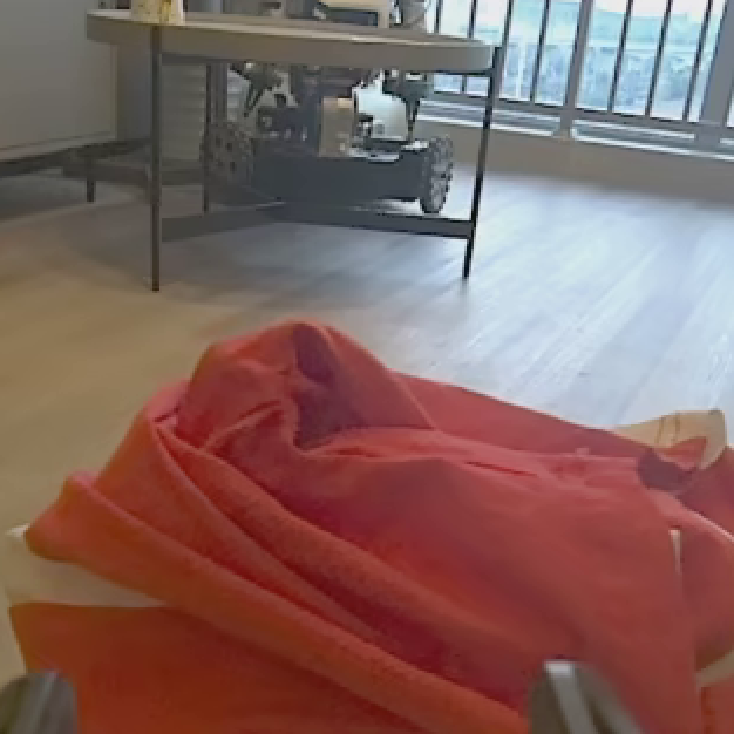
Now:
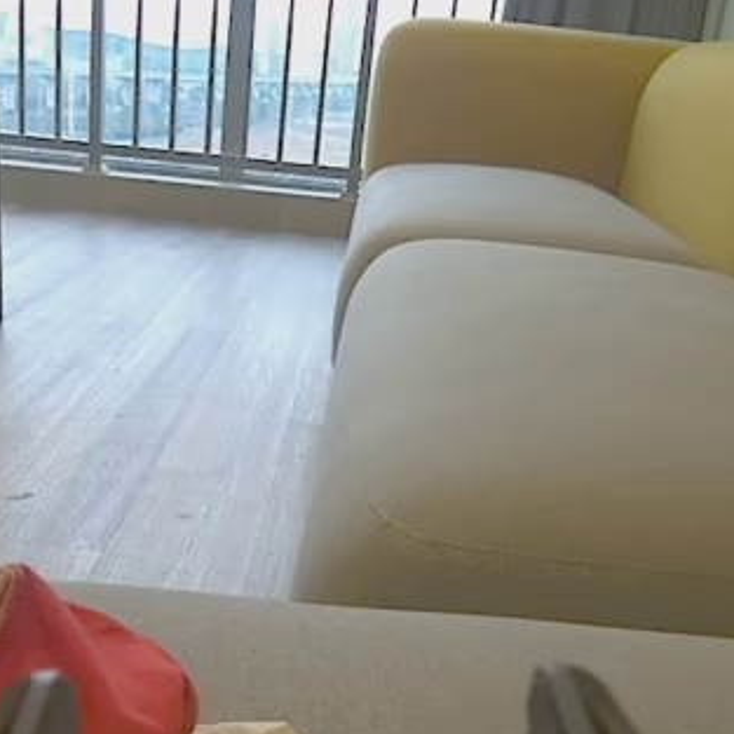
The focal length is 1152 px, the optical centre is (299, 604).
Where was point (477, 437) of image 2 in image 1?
out of view
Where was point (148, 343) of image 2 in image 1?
[613, 307]
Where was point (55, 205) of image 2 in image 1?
[520, 168]
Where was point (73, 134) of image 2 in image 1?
[547, 98]
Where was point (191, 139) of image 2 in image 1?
[670, 105]
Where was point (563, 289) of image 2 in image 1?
out of view
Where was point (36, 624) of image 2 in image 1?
out of view
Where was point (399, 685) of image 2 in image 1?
out of view
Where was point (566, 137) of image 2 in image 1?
out of view
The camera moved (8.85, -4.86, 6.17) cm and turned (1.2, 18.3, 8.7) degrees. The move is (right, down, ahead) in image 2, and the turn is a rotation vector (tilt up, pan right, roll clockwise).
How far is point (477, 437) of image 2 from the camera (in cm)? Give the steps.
Same point in image 1: out of view, so can't triangulate
Depth by eye ≈ 80.7 cm
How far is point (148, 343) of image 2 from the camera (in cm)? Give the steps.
Same point in image 1: (613, 307)
Lens distortion: small
With the camera's turn undone = (613, 307) rotated by (-1.2, -18.3, -8.7) degrees = (194, 326)
Disparity in x = 194 − 148 = 46 px
Pixels from centre = 194 − 299 = -105 px
Depth = (focal length × move right − pixels from centre × move ahead) / disparity = (1152 × 8.85 − (-105) × 6.17) / 46 = (10195.2 − (-647.85)) / 46 = 10843.05 / 46 = 235.7 cm
